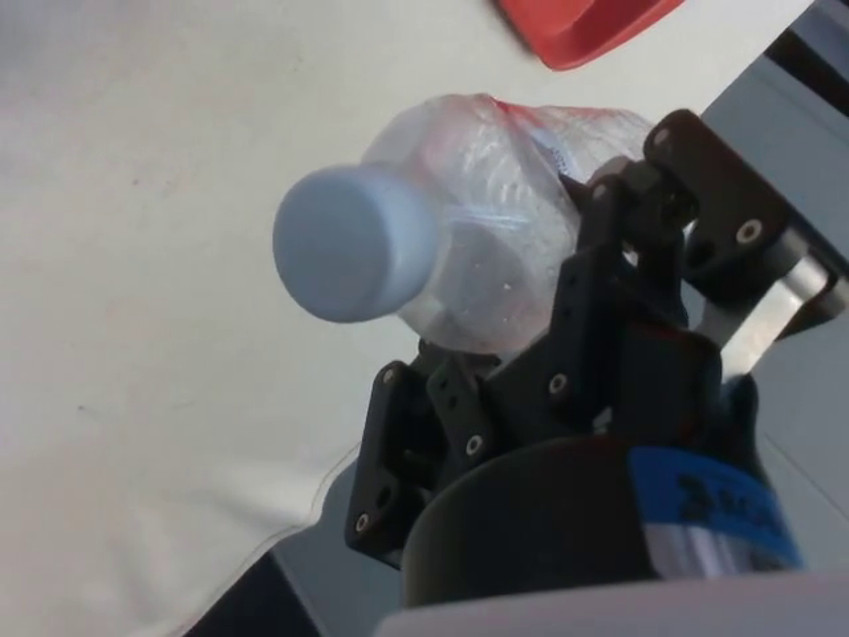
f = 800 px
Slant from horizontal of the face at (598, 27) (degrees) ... 55
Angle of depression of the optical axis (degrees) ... 26
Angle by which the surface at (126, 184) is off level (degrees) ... 0
